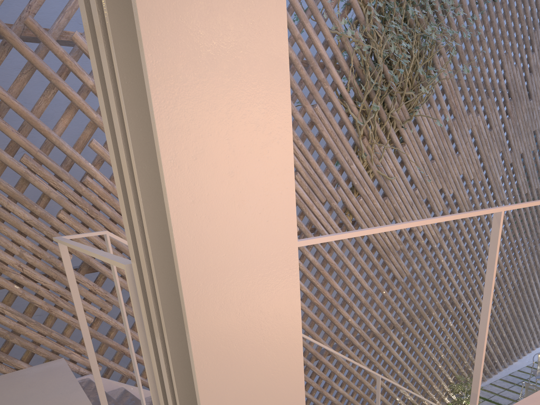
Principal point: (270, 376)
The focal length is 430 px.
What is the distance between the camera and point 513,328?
439 cm

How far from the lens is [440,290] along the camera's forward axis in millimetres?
3303

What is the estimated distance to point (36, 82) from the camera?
2.66 m

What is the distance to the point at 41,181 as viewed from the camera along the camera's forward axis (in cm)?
150

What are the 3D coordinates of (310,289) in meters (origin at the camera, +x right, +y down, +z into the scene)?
(0.24, -0.51, 2.52)

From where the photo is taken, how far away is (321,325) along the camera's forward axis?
8.47 feet

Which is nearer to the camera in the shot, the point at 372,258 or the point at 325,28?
the point at 325,28

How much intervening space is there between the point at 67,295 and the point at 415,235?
2.28 meters

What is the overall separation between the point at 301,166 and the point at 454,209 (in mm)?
1528

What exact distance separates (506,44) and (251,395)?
375cm

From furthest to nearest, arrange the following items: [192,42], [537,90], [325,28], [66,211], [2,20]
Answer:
1. [537,90]
2. [2,20]
3. [325,28]
4. [66,211]
5. [192,42]

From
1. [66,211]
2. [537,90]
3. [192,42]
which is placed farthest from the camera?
[537,90]

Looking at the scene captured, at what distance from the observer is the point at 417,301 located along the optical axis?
315cm

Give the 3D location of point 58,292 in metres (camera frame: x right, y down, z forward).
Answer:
(-0.79, -0.32, 1.63)

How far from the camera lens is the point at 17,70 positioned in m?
2.60

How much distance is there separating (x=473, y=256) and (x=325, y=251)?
68.4 inches

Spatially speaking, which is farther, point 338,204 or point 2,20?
point 338,204

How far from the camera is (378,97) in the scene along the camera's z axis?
7.58 ft

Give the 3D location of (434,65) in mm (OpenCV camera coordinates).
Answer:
(1018, -1930, 2689)

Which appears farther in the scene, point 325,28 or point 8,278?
point 325,28

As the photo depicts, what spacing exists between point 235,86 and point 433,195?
9.57 feet

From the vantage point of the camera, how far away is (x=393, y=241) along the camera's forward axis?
9.16 ft

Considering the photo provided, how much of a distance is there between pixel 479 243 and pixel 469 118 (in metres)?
0.93
